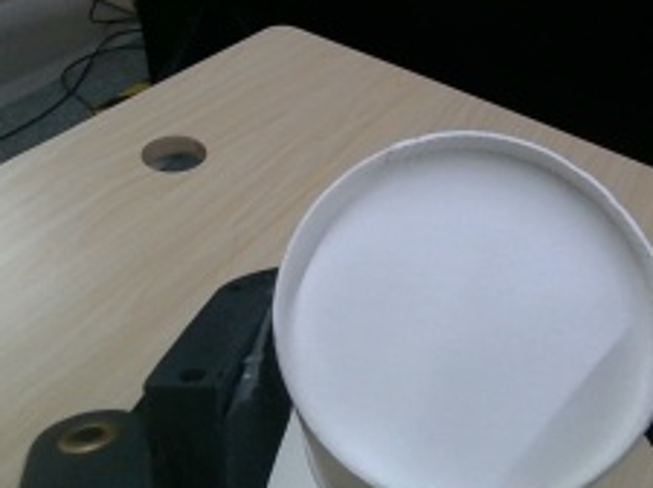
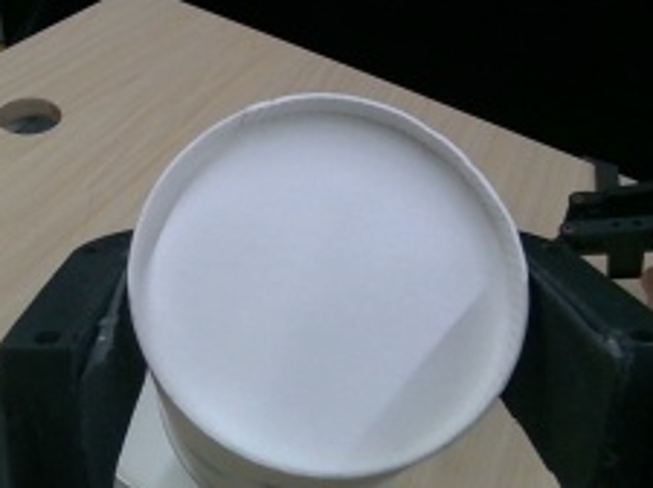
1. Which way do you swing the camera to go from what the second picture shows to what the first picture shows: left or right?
left
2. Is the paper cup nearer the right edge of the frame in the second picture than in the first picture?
no
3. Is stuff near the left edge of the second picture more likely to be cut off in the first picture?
no
